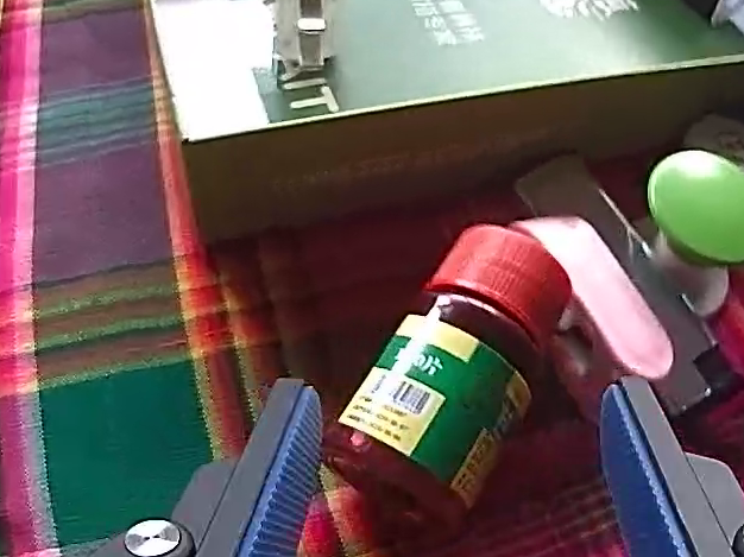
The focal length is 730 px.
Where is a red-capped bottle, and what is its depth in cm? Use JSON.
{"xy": [434, 410], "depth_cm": 12.2}
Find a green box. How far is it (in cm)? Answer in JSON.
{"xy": [493, 40], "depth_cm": 23.8}
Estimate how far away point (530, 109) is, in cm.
17.8
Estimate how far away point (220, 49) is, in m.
0.213
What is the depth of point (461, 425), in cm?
12.3
